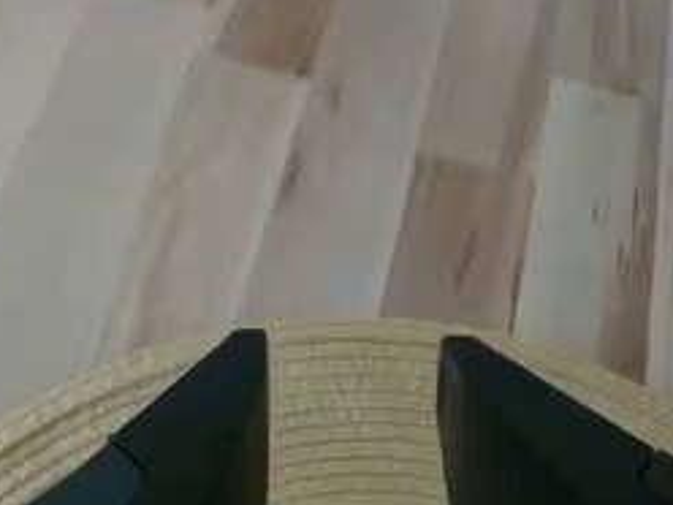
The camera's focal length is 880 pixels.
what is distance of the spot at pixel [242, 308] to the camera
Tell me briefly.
Roughly 28.8 centimetres from the viewpoint.
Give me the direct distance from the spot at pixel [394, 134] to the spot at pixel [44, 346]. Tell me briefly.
Best guess: 14.4 centimetres.
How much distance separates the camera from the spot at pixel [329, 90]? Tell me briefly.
Roughly 33.0 centimetres from the viewpoint.
